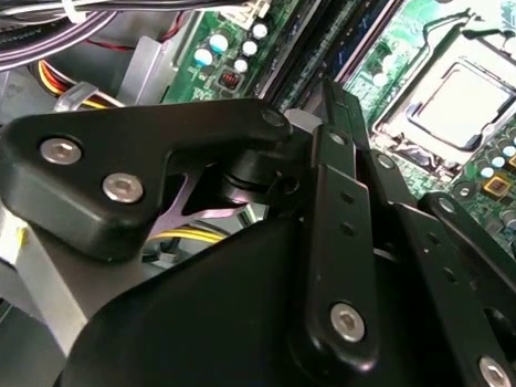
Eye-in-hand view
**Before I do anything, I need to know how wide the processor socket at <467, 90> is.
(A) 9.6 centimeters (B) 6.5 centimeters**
B

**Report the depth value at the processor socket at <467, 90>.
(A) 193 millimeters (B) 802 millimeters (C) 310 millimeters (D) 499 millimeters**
A

